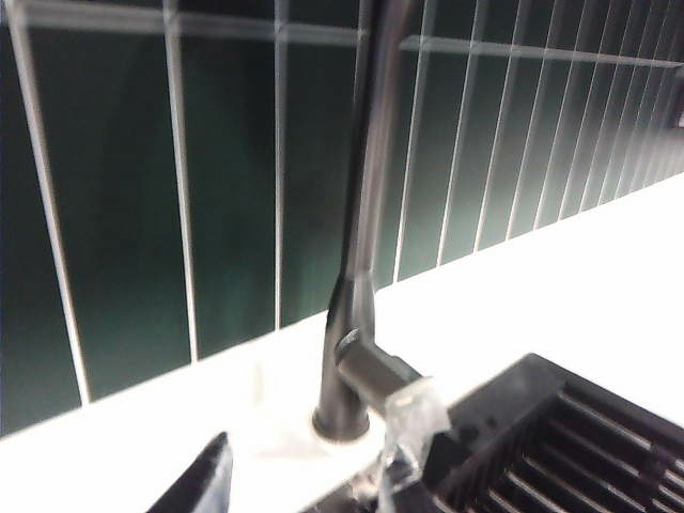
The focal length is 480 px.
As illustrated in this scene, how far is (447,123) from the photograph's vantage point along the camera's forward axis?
48.7 centimetres

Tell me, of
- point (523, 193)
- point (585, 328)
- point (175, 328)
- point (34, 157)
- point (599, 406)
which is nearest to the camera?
point (34, 157)

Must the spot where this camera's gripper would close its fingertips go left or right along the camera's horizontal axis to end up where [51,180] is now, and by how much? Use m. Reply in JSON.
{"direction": "left", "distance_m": 0.153}

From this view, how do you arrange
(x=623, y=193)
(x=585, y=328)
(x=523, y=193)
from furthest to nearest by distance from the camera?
1. (x=623, y=193)
2. (x=523, y=193)
3. (x=585, y=328)

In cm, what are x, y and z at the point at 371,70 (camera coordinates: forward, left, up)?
(28.9, -1.2, 11.2)

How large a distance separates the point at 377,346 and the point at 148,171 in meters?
0.196

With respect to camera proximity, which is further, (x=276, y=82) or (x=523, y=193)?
(x=523, y=193)

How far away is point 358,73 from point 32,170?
0.237 metres

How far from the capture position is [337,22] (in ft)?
1.164

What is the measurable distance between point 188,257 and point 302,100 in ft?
0.460

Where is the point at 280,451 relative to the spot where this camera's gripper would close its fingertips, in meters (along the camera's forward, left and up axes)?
(0.283, 0.046, -0.113)

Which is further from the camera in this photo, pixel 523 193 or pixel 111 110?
pixel 523 193

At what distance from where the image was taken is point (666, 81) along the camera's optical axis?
864 mm

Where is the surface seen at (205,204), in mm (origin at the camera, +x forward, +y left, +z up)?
(333, 100, 36)

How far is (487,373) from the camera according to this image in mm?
490

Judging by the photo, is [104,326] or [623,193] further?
[623,193]

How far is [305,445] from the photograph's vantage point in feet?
1.264

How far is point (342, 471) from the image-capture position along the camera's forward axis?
364 mm

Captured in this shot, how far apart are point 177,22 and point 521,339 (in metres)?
0.460

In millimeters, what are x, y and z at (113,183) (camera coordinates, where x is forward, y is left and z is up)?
(286, 139, 44)

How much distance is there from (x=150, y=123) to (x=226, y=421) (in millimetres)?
240

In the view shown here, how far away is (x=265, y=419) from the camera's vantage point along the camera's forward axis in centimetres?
40.6

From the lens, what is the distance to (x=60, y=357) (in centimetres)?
30.0

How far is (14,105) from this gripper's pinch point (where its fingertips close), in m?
0.243

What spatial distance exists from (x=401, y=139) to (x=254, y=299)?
19.8 centimetres

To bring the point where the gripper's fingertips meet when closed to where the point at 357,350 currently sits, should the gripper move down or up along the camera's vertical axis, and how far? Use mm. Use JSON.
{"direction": "down", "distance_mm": 29}

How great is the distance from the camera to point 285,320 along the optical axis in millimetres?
427
